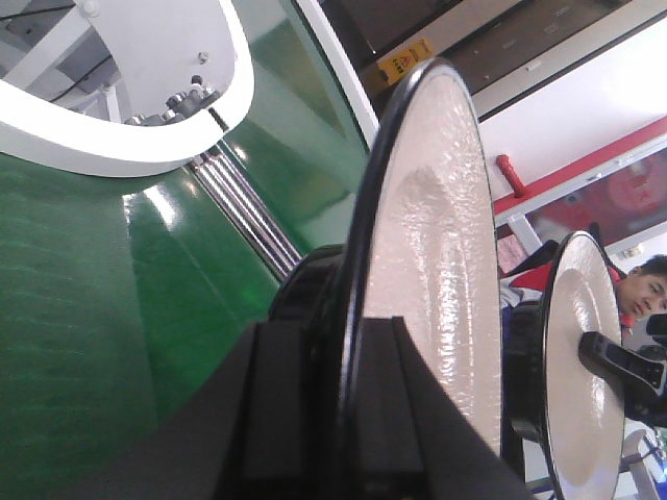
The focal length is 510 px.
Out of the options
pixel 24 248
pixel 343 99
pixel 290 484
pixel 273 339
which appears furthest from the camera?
pixel 343 99

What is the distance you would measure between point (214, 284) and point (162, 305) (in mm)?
84

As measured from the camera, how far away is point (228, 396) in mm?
87

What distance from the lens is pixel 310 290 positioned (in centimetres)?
14.9

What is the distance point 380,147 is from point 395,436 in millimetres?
64

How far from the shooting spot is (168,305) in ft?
1.56

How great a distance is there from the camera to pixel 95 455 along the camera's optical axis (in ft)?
1.16

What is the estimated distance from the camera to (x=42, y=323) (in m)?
0.37

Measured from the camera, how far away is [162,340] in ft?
1.47

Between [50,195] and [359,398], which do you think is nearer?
[359,398]

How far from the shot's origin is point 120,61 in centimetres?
84.1

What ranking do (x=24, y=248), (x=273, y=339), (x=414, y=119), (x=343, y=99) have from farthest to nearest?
(x=343, y=99), (x=24, y=248), (x=414, y=119), (x=273, y=339)

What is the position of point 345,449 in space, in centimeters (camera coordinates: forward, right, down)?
(7.8, 0.3, 3.3)

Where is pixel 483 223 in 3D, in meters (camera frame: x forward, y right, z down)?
(0.238, 0.074, -0.002)

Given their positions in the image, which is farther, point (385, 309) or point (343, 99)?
point (343, 99)

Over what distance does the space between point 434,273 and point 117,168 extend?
0.34m

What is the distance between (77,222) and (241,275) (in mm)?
206

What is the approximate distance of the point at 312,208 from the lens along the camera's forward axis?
84.7 centimetres

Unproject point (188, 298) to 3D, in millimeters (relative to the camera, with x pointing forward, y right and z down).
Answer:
(500, -131, 68)

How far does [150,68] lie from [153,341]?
0.53 meters

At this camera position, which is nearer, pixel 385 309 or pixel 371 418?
pixel 371 418

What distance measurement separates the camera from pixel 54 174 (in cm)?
42.1

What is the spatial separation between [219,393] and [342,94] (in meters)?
1.19
